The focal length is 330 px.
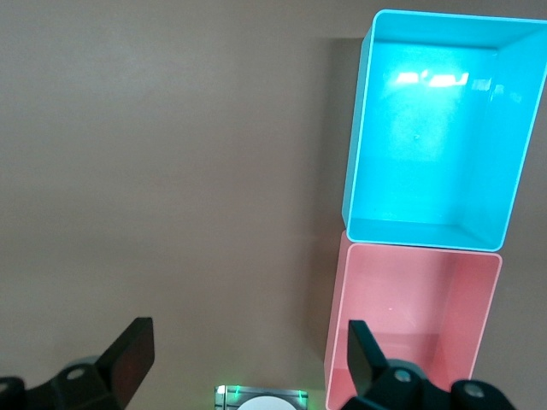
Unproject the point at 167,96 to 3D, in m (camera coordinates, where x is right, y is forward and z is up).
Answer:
(-0.180, 0.552, 0.183)

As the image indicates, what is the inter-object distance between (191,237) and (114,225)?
14.4cm

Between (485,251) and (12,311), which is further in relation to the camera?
(12,311)

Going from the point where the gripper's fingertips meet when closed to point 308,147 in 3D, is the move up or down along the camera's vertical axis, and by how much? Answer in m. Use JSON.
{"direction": "up", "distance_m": 0.161}

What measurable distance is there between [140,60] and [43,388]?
54.6cm

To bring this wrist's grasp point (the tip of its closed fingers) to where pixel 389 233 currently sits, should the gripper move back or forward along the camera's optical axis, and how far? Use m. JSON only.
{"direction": "forward", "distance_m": 0.376}

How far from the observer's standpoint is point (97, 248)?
62.0 cm

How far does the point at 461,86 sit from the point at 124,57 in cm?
55.8

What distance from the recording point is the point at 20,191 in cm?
59.5

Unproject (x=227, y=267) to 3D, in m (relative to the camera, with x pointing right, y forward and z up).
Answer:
(-0.090, 0.625, -0.116)

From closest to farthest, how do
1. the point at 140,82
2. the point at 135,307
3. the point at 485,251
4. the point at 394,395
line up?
the point at 394,395
the point at 485,251
the point at 140,82
the point at 135,307

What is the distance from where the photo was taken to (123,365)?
12.0 centimetres

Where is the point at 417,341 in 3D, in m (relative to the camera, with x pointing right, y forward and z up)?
(0.285, 0.659, -0.271)

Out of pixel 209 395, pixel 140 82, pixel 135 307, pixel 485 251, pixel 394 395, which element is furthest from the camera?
pixel 209 395

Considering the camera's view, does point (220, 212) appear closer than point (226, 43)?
No

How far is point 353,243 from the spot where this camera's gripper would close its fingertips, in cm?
36.9

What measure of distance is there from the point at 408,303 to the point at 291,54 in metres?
0.504

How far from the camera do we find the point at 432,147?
0.568 meters

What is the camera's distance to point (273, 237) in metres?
0.609

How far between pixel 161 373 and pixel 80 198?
1.289ft

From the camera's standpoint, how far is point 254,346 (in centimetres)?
66.6

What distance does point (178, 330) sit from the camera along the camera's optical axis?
0.660m

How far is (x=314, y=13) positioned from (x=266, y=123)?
18.7 cm

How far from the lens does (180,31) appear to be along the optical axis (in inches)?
20.73

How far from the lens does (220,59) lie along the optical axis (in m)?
0.536

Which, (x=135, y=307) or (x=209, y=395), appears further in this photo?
(x=209, y=395)

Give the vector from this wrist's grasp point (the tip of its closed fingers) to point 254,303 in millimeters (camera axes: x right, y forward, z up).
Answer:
(-31, 479, -130)
